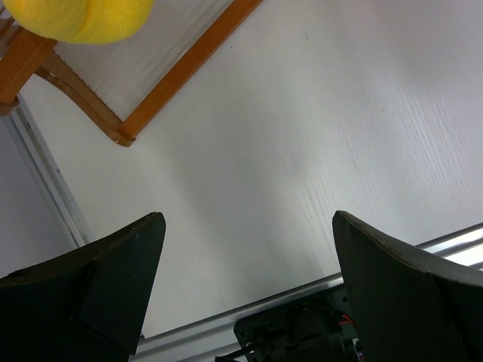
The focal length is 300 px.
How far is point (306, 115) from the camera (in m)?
0.340
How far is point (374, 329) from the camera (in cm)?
9.9
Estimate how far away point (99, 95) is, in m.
0.360
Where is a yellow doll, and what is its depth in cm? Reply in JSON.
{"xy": [83, 15], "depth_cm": 14.5}
